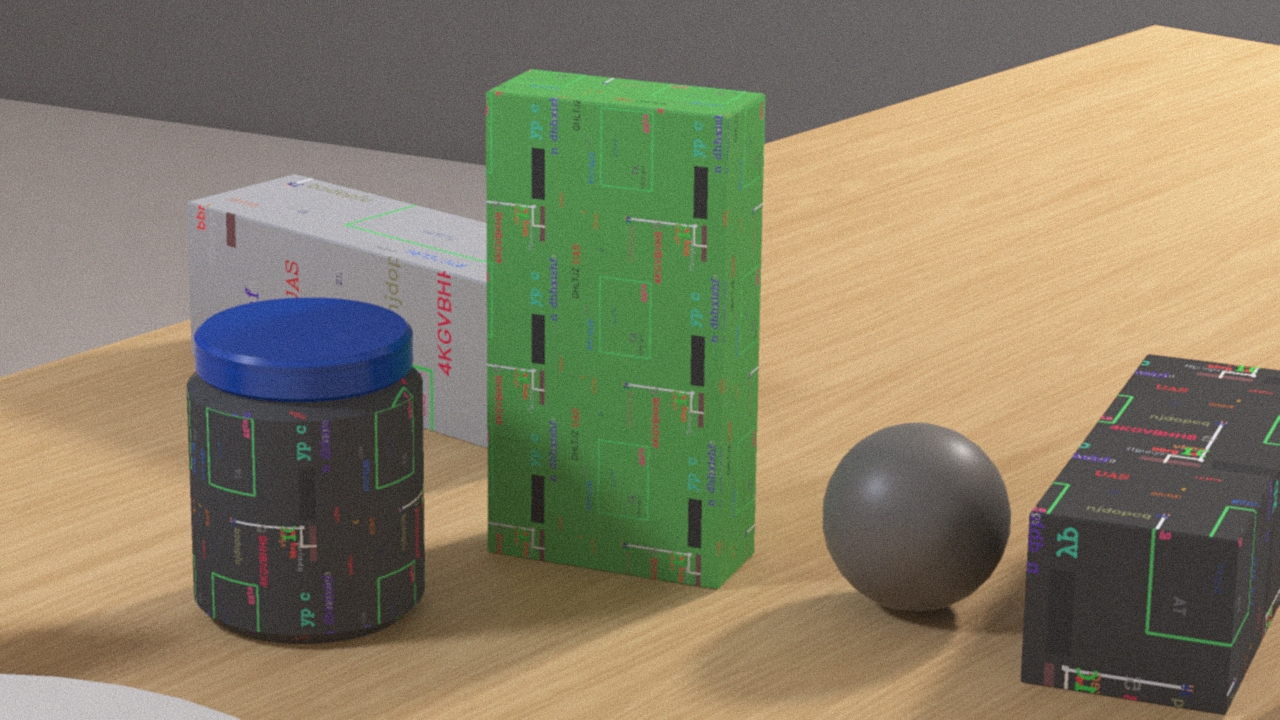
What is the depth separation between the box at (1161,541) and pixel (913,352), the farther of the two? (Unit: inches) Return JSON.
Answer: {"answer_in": 14.6}
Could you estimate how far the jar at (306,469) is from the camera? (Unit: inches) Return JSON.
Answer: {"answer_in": 41.8}
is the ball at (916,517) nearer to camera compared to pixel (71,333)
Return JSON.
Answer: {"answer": true}
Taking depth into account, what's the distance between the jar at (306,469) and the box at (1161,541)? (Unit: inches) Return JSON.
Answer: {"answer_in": 11.2}
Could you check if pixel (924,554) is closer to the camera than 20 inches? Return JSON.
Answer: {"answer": false}
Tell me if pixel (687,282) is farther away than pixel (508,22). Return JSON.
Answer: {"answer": false}
